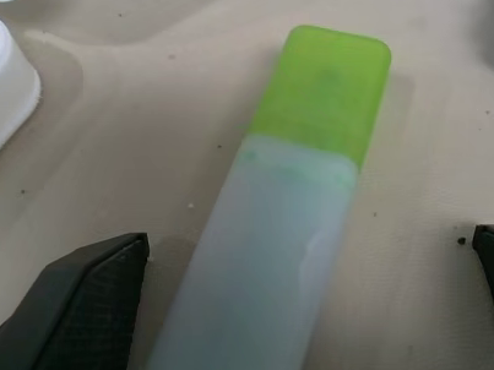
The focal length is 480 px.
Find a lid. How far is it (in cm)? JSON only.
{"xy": [323, 97], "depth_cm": 10.1}
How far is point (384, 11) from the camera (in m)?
0.135
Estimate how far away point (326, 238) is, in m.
0.090
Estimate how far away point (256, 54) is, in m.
0.130
